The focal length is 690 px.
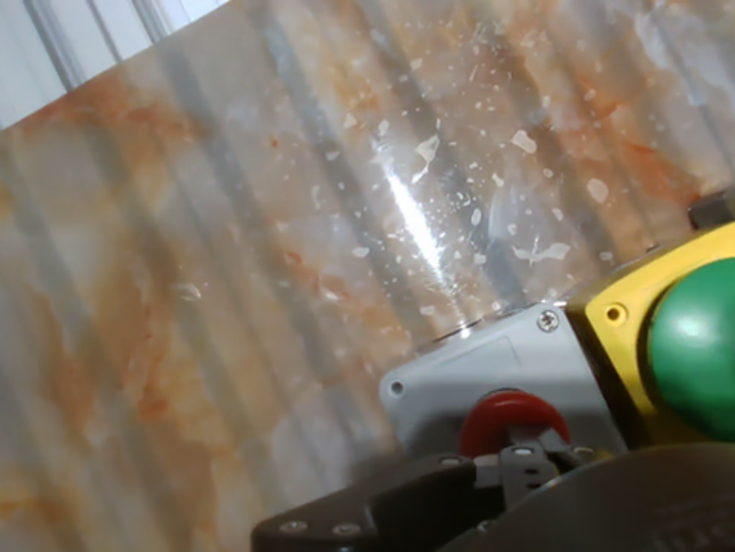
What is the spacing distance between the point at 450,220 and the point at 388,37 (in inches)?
3.45

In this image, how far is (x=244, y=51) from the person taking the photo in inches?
12.63

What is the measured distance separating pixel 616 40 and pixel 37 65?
0.864 feet

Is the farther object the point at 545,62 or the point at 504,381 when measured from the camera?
the point at 545,62

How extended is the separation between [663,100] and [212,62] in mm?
205

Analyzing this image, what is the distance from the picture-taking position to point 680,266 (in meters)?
0.24

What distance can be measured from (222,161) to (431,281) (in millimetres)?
109

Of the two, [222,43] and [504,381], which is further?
[222,43]

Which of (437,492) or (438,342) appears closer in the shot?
(437,492)

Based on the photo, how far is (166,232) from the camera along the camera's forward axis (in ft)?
1.05

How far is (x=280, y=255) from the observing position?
0.32 meters

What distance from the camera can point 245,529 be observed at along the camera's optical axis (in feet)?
1.02

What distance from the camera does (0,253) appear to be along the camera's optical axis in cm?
32.6

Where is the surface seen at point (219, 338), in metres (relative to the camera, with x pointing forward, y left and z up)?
(0.316, 0.066, -0.028)

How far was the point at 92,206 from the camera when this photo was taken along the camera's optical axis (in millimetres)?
323

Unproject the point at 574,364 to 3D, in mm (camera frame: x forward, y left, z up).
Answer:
(235, -72, -30)

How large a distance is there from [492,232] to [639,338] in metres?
0.09

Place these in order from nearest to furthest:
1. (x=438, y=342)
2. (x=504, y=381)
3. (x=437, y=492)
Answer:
(x=437, y=492), (x=504, y=381), (x=438, y=342)

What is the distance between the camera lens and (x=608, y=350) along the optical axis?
0.24m

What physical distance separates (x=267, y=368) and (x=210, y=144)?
10.4 cm

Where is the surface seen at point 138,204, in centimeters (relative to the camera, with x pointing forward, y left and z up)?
(32.2, 10.3, 3.2)

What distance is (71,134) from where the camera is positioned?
1.069 ft

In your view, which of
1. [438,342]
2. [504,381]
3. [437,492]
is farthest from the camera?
[438,342]
